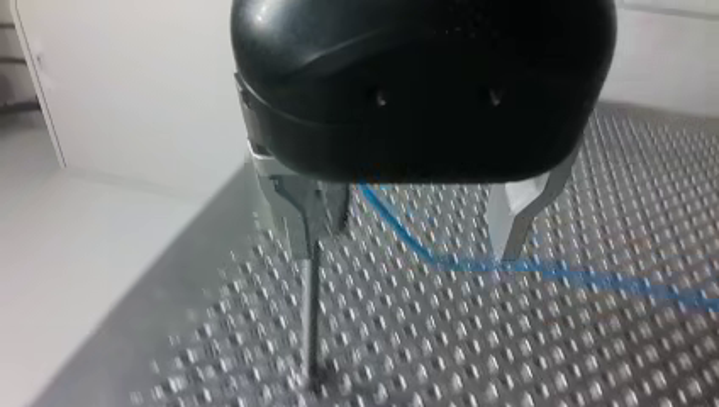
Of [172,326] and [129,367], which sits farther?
[172,326]

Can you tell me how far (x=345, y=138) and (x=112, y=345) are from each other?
10.69 inches

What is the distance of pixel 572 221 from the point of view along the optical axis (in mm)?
444

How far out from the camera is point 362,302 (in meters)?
0.35

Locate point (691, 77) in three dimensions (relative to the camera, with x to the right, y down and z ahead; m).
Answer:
(0.648, -0.273, 1.024)

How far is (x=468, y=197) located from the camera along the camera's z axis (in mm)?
461

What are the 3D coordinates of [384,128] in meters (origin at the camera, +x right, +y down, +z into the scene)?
(0.003, -0.015, 0.086)

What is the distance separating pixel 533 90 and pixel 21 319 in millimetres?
1428

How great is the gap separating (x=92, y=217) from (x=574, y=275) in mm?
1492

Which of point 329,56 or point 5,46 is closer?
point 329,56

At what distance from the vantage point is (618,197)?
48.2 centimetres

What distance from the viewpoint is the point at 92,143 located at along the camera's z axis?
1602mm

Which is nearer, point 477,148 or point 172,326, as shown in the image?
point 477,148

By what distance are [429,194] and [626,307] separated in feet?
0.59

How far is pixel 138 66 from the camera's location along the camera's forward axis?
4.615ft

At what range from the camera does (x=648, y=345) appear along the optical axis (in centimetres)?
33.6

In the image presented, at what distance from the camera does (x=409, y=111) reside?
0.274 ft

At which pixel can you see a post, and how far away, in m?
(312, 312), 0.261 m
